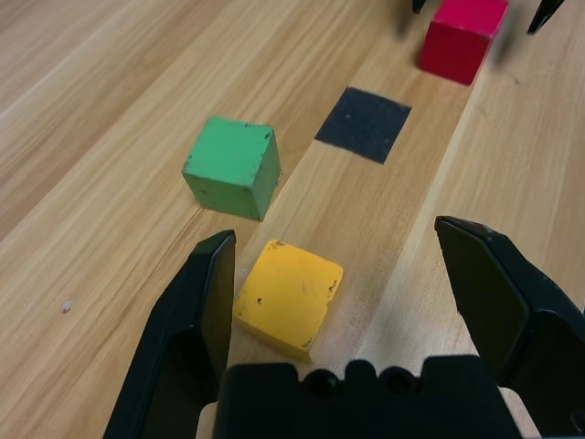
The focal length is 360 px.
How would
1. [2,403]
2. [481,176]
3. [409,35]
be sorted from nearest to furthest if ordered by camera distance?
[2,403] → [481,176] → [409,35]

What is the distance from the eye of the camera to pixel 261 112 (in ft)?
0.837

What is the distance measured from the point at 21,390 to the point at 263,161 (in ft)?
0.550

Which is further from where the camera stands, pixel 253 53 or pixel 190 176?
pixel 253 53

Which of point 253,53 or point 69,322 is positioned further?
point 253,53

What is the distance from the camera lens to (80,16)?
31.0 cm

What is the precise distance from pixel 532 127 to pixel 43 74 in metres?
0.363

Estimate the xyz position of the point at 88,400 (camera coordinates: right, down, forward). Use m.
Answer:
(-0.100, 0.087, 0.174)

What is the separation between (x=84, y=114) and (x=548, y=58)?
1.114 ft

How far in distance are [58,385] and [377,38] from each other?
30.6 cm

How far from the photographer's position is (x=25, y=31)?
0.997 ft

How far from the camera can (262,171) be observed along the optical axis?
0.641 ft

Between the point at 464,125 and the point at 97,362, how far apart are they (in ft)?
0.850

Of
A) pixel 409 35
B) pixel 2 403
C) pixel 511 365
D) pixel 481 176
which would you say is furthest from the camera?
pixel 409 35

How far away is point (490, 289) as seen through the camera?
88 millimetres

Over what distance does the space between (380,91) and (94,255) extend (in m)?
0.217

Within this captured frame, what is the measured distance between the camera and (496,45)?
0.870 ft

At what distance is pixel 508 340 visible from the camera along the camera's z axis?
0.080 metres

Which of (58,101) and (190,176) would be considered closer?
(190,176)

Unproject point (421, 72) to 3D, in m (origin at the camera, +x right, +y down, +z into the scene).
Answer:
(0.093, -0.108, 0.260)

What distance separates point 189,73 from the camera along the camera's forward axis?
27.6cm

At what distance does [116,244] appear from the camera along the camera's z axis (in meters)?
0.215

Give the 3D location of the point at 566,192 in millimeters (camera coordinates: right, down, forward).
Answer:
(162, -17, 212)
